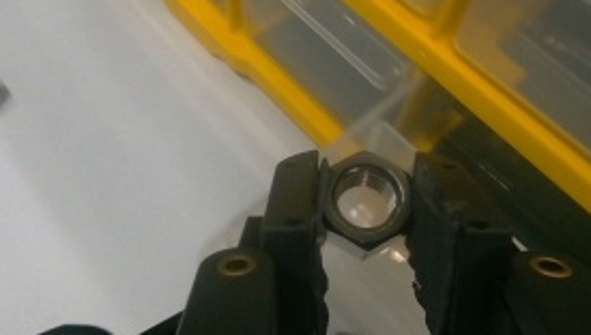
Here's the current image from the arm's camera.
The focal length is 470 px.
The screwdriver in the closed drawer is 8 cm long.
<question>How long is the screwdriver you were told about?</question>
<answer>8 cm</answer>
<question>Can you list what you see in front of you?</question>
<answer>I see a hex nut, black gripper fingers, and a yellow-framed organizer with clear plastic parts on a pale surface.</answer>
<question>How distant is the nut located at 366,198 from pixel 564,74?</question>
<answer>approximately 79mm</answer>
<question>What distance is pixel 443,321 from the camera at?</question>
<answer>approximately 75mm</answer>
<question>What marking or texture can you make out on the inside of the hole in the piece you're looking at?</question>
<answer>Fine screw threads</answer>
<question>Depth estimate for the nut located at 366,198, please.</question>
<answer>approximately 92mm</answer>
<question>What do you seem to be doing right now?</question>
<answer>I seem to be gripping a metal hex nut near a yellow-framed organizer.</answer>
<question>closer to camera: pixel 74,250 or pixel 74,35?</question>
<answer>pixel 74,250</answer>
